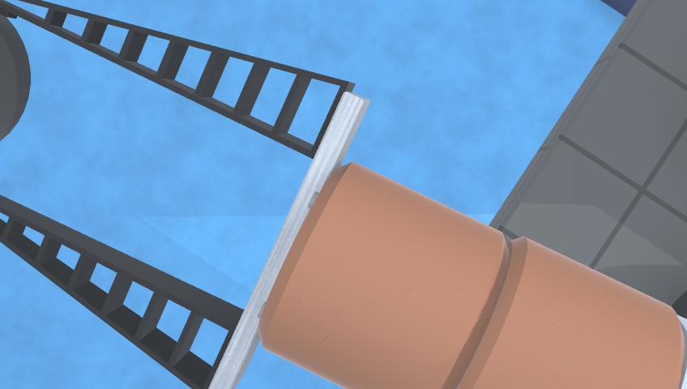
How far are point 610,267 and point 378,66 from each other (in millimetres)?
980

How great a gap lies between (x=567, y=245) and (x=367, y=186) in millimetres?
213

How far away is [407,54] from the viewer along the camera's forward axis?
134.4cm

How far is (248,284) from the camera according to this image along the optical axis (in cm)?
134.9

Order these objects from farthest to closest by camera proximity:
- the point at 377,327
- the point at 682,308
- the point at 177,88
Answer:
the point at 682,308
the point at 177,88
the point at 377,327

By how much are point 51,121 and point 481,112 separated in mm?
720

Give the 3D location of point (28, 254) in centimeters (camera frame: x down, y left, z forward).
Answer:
(1.8, 9.4, 23.9)

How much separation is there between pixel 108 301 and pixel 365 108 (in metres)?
0.094

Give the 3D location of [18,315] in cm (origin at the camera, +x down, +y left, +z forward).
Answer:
(20.3, 54.6, 135.0)

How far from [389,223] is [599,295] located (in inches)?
2.28

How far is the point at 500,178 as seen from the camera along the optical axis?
134.7 cm

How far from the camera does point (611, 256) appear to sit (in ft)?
1.313

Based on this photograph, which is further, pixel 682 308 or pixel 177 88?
pixel 682 308

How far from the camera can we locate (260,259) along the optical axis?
134.9cm

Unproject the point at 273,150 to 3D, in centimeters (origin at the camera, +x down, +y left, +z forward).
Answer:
(-7.4, 11.7, 134.6)

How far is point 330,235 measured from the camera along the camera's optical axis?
0.205 meters

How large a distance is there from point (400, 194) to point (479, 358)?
1.91 inches

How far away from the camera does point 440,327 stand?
0.660 ft

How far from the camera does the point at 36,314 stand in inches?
53.15

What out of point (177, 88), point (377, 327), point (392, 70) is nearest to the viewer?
point (377, 327)

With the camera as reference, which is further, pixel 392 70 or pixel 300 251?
pixel 392 70

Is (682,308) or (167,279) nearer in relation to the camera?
(167,279)

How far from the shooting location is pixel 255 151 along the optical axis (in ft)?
4.418
